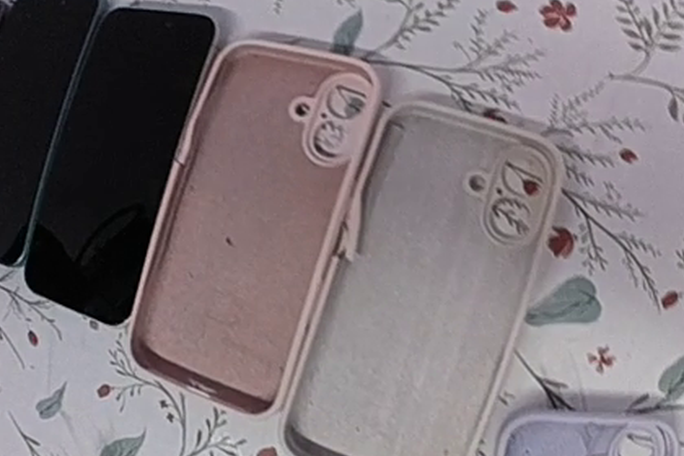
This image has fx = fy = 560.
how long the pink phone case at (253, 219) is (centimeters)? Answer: around 15.2 cm
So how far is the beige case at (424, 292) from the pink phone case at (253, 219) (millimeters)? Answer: The distance is about 76 mm.
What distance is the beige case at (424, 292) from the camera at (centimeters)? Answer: Roughly 21.5 cm.
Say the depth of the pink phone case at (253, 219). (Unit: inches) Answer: It's roughly 8.9 in from the lens.
